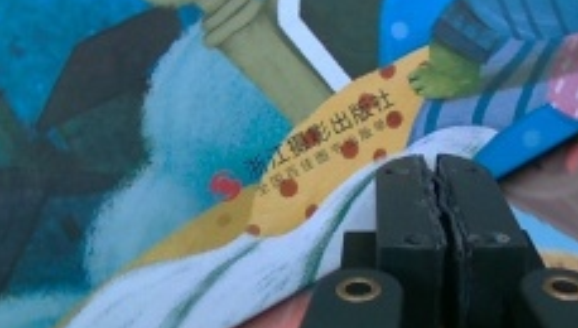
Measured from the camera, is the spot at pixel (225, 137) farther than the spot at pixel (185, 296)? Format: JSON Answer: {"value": true}
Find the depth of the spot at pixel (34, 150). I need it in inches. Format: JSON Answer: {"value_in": 4.5}
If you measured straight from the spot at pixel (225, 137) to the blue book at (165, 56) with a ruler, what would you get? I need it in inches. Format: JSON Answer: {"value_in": 0.9}
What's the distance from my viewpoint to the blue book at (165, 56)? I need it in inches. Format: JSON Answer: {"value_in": 4.4}
